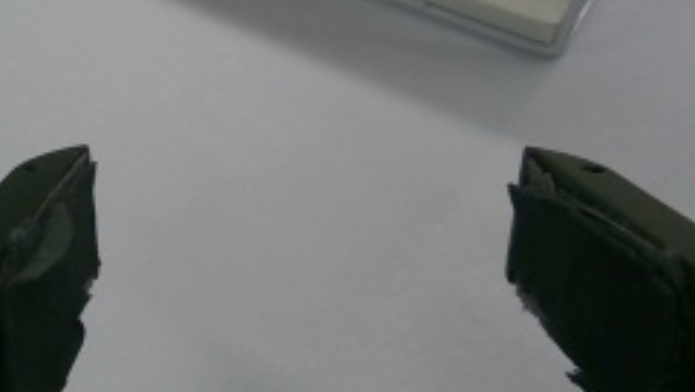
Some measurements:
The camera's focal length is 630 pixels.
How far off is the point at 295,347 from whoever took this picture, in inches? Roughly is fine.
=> 7 in.
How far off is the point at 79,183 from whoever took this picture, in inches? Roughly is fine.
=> 3 in.
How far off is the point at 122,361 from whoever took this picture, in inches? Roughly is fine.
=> 7 in.
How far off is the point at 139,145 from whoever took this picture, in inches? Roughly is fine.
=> 9 in.
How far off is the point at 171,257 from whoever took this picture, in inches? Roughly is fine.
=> 8 in.
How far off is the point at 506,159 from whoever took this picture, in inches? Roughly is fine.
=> 9 in.
